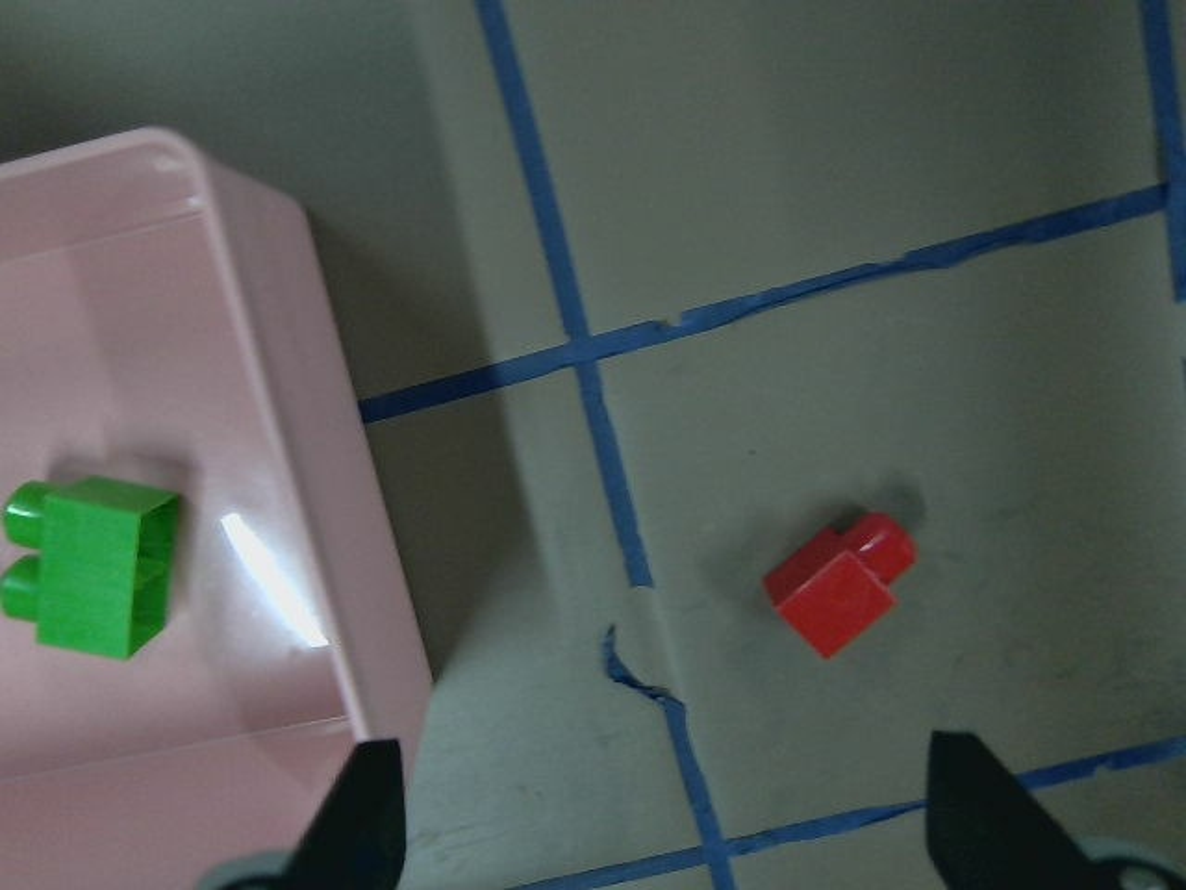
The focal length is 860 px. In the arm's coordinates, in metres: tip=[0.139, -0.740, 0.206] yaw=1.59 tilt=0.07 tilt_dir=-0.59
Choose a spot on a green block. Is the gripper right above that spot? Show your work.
Green block: at (93, 592)
Spot straight below the gripper: (645, 513)
Offset right in the picture ~ -0.216 m
Offset up in the picture ~ -0.022 m
Picture right, in the arm's axes = (cos(yaw), sin(yaw)) = (cos(1.59), sin(1.59)) = (-0.019, 1.000)
Picture up, in the arm's axes = (-sin(yaw), cos(yaw)) = (-1.000, -0.019)
Move = offset right * picture right + offset up * picture up = -0.216 * (-0.019, 1.000) + (-0.022) * (-1.000, -0.019) = (0.026, -0.216) m
Target = tip + move = (0.139, -0.740) + (0.026, -0.216) = (0.165, -0.956) m
Distance to move = sqrt(0.026**2 + (-0.216)**2) = 0.218 m
Lined up (within 0.02 m)? 0.218 >= 0.02, so no
